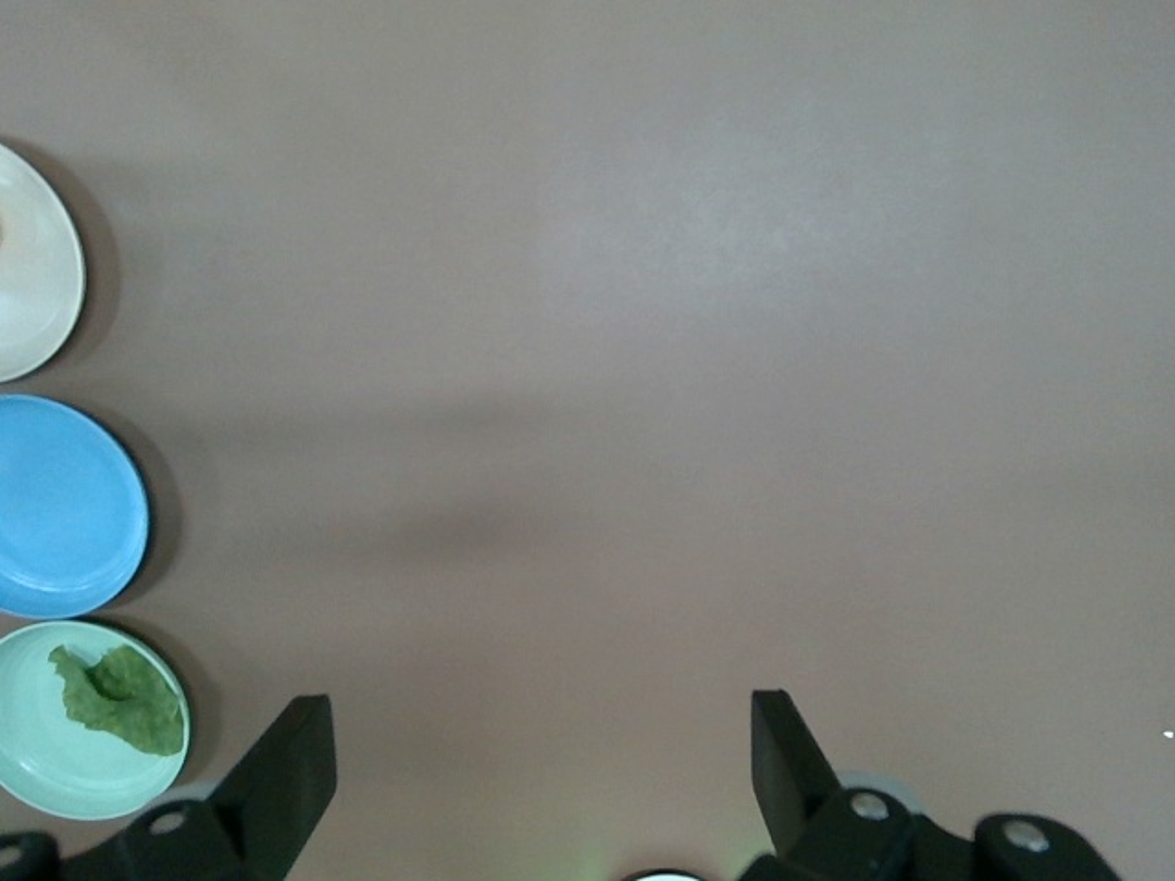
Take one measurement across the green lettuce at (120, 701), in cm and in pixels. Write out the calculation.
True size ≈ 10.2 cm
Edge pixels: (63, 701), (179, 701)
Size in pixels = 179 − 63 = 116 px
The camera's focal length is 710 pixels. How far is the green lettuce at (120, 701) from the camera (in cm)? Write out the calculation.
Depth = focal length × true size / size in pixels = 710 × 10.2 / 116 = 62.4 cm
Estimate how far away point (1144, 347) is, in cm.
58.5
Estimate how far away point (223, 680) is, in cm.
65.6
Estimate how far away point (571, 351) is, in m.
0.591
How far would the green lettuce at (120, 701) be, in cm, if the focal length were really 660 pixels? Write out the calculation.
Depth = focal length × true size / size in pixels = 660 × 10.2 / 116 = 58.0 cm
